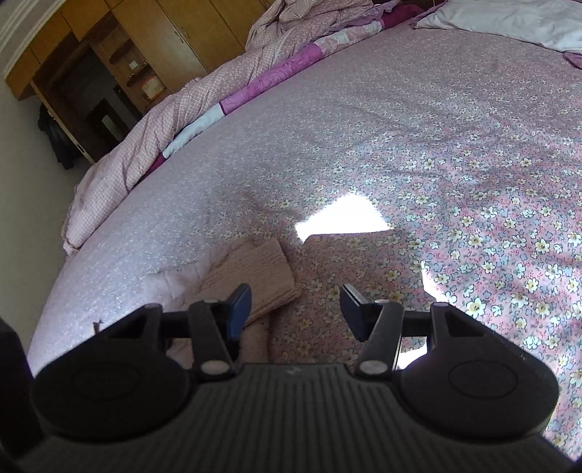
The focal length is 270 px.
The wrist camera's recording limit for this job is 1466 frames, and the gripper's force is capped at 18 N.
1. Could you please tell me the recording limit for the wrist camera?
1466 frames
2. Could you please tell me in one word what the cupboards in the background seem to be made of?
Wood
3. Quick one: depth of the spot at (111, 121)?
2.69 m
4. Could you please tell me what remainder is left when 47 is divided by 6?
The remainder is 5, because 6 times 7 is 42 and 47 minus 42 is 5.
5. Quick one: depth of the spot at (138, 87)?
2.28 m
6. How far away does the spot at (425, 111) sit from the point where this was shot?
0.29 m
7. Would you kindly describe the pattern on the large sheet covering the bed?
It has a dense pattern of small, multicoloured speckles that look like tiny flowers.
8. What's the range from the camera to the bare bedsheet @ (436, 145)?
0.24 m
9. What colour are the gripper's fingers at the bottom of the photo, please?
Black
